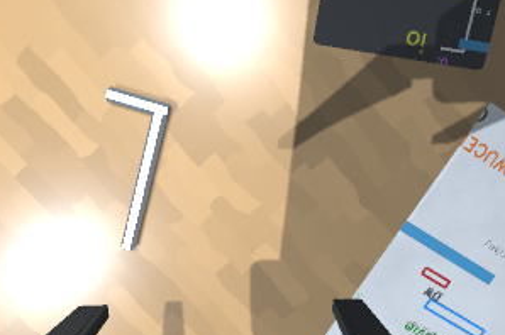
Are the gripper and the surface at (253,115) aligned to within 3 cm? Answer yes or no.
no
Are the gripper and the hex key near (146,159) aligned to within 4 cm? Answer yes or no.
no
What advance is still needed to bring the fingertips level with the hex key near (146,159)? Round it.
3 in
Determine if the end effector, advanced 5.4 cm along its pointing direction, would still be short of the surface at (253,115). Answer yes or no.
yes
